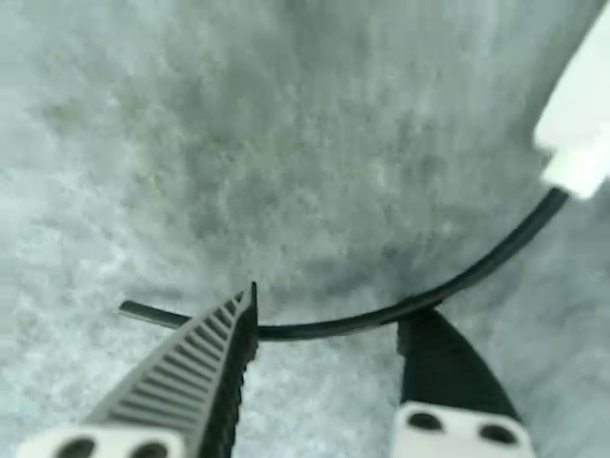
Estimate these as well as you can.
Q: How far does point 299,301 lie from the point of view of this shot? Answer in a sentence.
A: That's 5.2 in.
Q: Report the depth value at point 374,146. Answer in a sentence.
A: I'd say 4.6 in.
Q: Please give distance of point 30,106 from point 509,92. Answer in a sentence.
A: It comes to 5.0 in.
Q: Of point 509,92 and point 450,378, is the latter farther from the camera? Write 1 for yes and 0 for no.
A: 0
